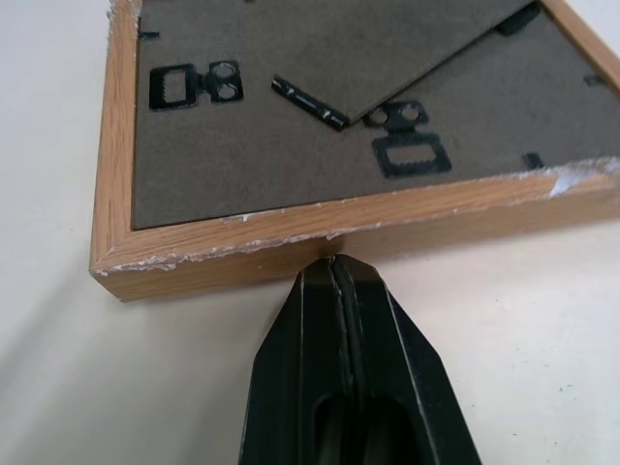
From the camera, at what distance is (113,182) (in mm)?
90

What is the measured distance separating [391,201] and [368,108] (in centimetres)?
3.1

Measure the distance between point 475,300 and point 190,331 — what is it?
0.254 ft

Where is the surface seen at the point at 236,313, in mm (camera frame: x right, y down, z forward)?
(-18, 21, 100)

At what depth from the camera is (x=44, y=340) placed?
0.10m

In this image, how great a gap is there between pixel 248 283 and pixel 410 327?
0.152ft

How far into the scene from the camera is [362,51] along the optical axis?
11.8 centimetres

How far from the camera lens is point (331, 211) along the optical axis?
0.287 feet

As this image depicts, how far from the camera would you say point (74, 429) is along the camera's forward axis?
0.09 metres

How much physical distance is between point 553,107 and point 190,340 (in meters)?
0.13

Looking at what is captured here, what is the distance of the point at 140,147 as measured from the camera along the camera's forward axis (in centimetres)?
9.7

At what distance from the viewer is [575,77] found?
121 mm

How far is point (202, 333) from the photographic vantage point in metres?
0.10

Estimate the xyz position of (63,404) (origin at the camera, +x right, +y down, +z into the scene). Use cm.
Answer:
(-5.7, 4.1, 9.0)

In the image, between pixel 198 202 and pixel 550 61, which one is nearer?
pixel 198 202

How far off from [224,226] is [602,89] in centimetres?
12.5

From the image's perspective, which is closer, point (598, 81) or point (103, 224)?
point (103, 224)

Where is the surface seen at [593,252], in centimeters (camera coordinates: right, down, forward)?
(8.7, 0.6, 11.4)

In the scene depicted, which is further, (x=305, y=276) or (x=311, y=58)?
(x=311, y=58)

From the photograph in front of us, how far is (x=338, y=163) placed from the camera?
0.10m

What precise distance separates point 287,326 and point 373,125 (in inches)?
2.46
